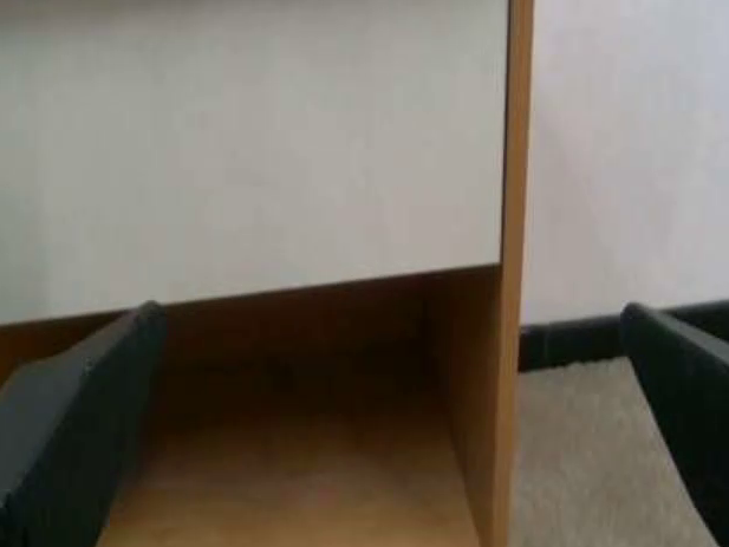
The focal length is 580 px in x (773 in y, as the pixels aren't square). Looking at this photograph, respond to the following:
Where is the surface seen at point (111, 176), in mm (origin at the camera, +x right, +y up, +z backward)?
(-142, 41, -317)

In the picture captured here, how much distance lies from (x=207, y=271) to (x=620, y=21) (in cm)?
52.1

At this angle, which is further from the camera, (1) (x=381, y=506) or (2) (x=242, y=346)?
(2) (x=242, y=346)

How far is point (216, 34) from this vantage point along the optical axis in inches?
11.74

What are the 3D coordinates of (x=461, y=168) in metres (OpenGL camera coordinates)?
(0.055, 0.045, -0.337)

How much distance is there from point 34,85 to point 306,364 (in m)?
0.431

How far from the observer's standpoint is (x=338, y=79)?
0.312 meters

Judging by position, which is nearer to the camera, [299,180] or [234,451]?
[299,180]

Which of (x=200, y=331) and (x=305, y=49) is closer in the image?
(x=305, y=49)

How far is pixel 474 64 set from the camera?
1.045 feet

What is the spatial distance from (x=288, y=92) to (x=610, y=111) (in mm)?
491

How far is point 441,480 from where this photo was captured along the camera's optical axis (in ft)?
1.758

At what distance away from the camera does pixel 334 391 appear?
643 millimetres

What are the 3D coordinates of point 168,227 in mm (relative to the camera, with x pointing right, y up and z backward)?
(-114, 20, -331)

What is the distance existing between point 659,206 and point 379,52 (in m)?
0.541

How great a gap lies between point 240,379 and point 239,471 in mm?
126

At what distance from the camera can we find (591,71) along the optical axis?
2.168 feet

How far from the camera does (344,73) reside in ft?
1.023

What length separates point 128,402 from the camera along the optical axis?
4.23 inches

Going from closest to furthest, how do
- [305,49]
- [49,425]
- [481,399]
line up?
[49,425] < [305,49] < [481,399]

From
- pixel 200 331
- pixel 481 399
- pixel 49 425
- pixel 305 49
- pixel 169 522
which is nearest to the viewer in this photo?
pixel 49 425

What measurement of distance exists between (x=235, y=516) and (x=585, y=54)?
520 mm

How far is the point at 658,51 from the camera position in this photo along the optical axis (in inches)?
25.99
